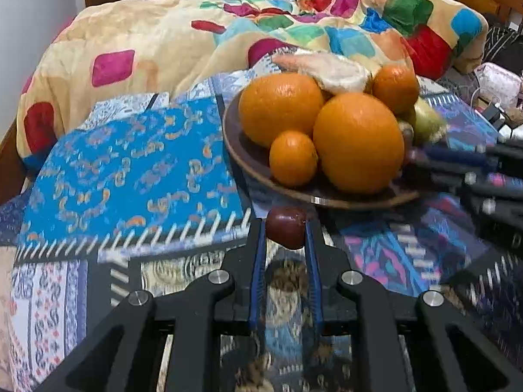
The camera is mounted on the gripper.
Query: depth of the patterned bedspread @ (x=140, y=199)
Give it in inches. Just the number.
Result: 6.7
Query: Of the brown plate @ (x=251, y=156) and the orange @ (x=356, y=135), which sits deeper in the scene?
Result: brown plate
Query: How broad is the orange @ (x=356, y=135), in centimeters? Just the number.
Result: 5.0
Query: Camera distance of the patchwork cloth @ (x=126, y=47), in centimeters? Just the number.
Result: 43.4
